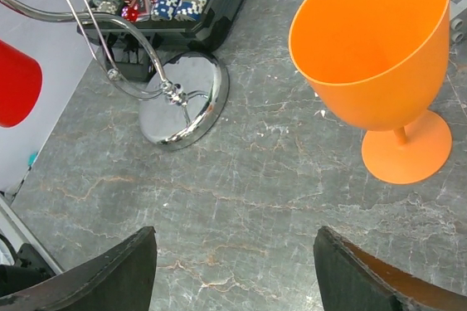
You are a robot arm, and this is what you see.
For 'the gripper does not have the orange goblet on its ___ side' to be inaccurate in the camera view, which word goes in the blank, left or right?
=> right
In a selfie-style mirrored version of this photo, is the orange foot disc on the left side?
=> yes
Which direction in the picture, right or left, would the orange goblet travel if it were pushed directly away from the gripper?
=> right
